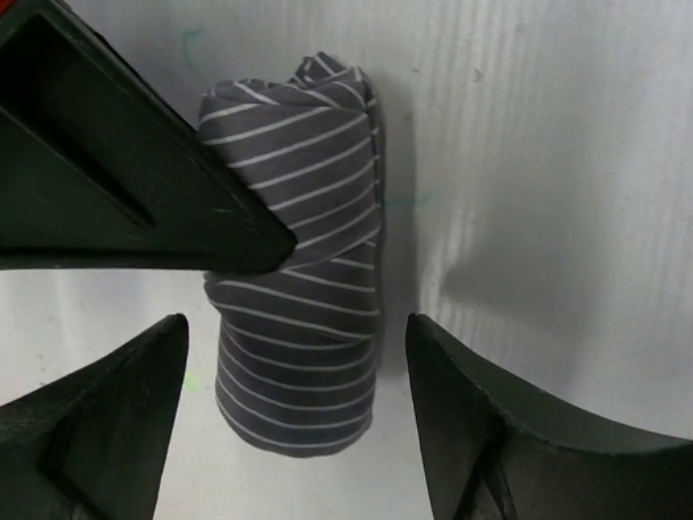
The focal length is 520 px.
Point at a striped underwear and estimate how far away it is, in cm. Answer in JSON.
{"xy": [308, 166], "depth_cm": 13.3}
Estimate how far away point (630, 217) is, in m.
0.135
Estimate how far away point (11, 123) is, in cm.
11.4
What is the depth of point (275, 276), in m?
0.140
